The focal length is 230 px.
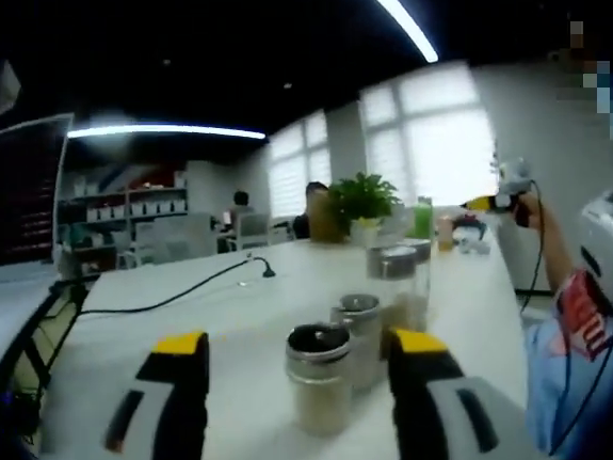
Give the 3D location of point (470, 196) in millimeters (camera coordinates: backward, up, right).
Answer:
(-1891, 363, 1754)

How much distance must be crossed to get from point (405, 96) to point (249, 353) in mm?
3036

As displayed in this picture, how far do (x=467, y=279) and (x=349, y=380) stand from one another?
449 mm

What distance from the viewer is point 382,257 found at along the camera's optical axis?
0.214m

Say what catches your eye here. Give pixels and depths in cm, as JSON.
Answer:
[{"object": "white tabletop", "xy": [220, 314], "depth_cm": 36.2}]

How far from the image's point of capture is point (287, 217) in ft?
13.810

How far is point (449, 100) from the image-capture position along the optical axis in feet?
6.093

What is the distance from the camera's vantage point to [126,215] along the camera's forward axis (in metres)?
3.493

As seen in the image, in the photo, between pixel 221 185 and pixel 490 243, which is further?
pixel 221 185

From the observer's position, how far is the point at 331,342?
12.2cm

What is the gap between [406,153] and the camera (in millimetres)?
2411

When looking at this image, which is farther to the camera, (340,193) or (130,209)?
(130,209)

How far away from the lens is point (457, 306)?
29.4 cm

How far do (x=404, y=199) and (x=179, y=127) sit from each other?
11.188 feet

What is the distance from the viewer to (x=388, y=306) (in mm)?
204

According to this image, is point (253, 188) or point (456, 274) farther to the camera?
point (253, 188)

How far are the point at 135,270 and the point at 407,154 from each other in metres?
2.796

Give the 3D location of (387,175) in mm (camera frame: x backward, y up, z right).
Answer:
(-2651, 694, 1031)
